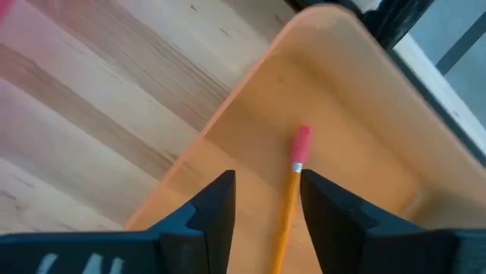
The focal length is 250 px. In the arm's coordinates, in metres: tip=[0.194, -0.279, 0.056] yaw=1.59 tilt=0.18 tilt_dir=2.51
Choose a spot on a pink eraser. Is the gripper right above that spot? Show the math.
Pink eraser: pixel (302, 140)
Going straight down, the gripper lands at: (253, 145)
Offset right in the image ~ 0.035 m
Offset up in the image ~ 0.002 m
Image right, in the arm's axes = (cos(yaw), sin(yaw)) = (cos(1.59), sin(1.59)) = (-0.019, 1.000)
Image up, in the arm's axes = (-sin(yaw), cos(yaw)) = (-1.000, -0.019)
Move = offset right * image right + offset up * image up = 0.035 * (-0.019, 1.000) + 0.002 * (-1.000, -0.019) = (-0.003, 0.035) m
Goal = tip + move = (0.194, -0.279) + (-0.003, 0.035) = (0.191, -0.244) m
Distance to move = sqrt((-0.003)**2 + 0.035**2) = 0.035 m
Lined up (within 0.02 m)? 0.035 >= 0.02, so no
